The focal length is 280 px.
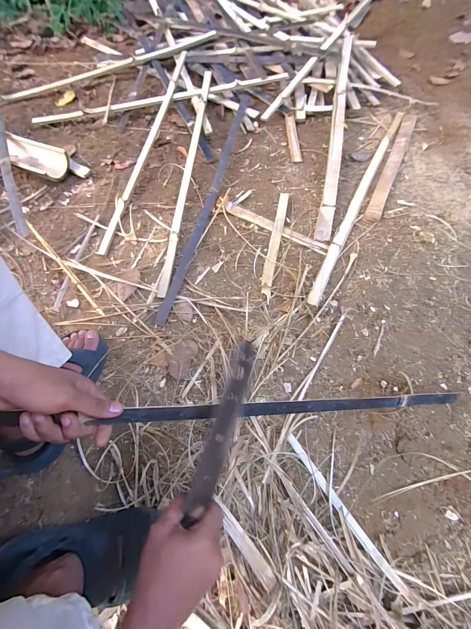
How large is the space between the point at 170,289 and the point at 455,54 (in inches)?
60.87

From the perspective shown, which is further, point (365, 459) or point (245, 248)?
point (245, 248)

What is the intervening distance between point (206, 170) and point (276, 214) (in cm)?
29.0

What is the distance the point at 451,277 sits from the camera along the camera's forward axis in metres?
0.712

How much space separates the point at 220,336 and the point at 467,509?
580mm

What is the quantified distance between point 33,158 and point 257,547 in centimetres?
114.4

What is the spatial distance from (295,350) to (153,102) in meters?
0.985

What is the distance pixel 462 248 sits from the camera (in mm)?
746

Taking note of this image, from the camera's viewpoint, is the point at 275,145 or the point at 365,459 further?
the point at 275,145

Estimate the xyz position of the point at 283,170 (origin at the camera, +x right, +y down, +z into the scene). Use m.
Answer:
(0.150, -0.454, 0.879)

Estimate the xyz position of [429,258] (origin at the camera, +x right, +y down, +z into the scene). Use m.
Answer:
(0.514, -0.147, 0.739)

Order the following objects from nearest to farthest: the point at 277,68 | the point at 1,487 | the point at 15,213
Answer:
the point at 1,487, the point at 15,213, the point at 277,68

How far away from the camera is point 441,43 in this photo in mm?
1177

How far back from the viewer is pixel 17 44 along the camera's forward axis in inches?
51.41

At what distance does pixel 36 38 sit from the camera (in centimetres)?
131.9

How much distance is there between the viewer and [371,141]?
3.043 feet

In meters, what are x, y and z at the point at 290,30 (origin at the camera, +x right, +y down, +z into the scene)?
(0.205, -1.067, 1.047)

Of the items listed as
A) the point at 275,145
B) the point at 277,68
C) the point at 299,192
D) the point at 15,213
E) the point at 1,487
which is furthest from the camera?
the point at 277,68

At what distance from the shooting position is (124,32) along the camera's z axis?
4.329 feet

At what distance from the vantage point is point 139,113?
3.222 ft

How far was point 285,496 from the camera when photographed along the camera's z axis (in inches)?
19.42

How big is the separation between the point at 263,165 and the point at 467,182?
0.621 metres

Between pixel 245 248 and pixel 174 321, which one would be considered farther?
pixel 245 248
